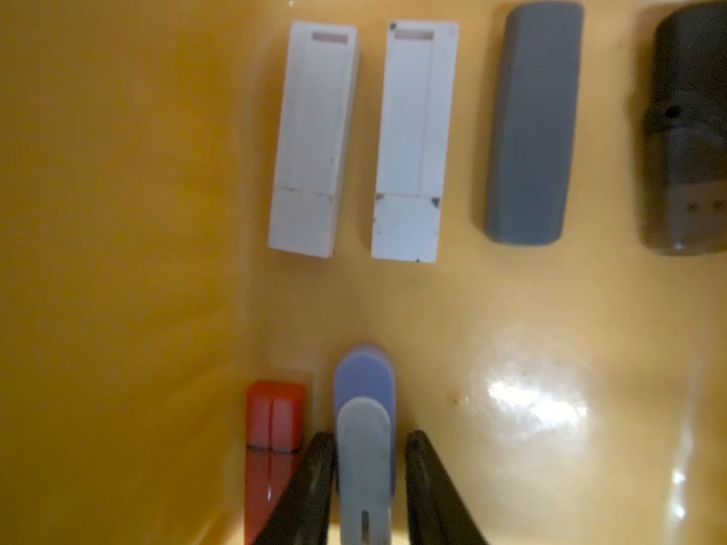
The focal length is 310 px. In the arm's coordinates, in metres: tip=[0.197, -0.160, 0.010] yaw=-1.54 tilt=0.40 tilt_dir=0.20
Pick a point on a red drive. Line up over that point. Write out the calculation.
Red drive: pixel (275, 415)
Where the gripper would land: (376, 445)
Error right in the image ≈ -0.030 m
Error up in the image ≈ 0.011 m
Image right, in the arm's axes = (cos(yaw), sin(yaw)) = (cos(-1.54), sin(-1.54)) = (0.031, -1.000)
Image up, in the arm's axes = (-sin(yaw), cos(yaw)) = (1.000, 0.031)
Move = error right · image right + error up · image up = -0.030 · (0.031, -1.000) + 0.011 · (1.000, 0.031) = (0.010, 0.030) m
Target = tip + move = (0.197, -0.160) + (0.010, 0.030) = (0.207, -0.130) m
Distance to move = √(0.010² + 0.030²) = 0.032 m
Lined up to begin with (within 0.02 m)? 0.032 ≥ 0.02, so no
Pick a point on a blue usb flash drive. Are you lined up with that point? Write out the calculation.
Blue usb flash drive: pixel (364, 378)
Where the gripper would land: (376, 445)
Error right in the image ≈ -0.002 m
Error up in the image ≈ 0.025 m
Image right, in the arm's axes = (cos(yaw), sin(yaw)) = (cos(-1.54), sin(-1.54)) = (0.031, -1.000)
Image up, in the arm's axes = (-sin(yaw), cos(yaw)) = (1.000, 0.031)
Move = error right · image right + error up · image up = -0.002 · (0.031, -1.000) + 0.025 · (1.000, 0.031) = (0.025, 0.003) m
Target = tip + move = (0.197, -0.160) + (0.025, 0.003) = (0.222, -0.157) m
Distance to move = √(0.025² + 0.003²) = 0.025 m
Lined up (within 0.02 m)? 0.025 ≥ 0.02, so no
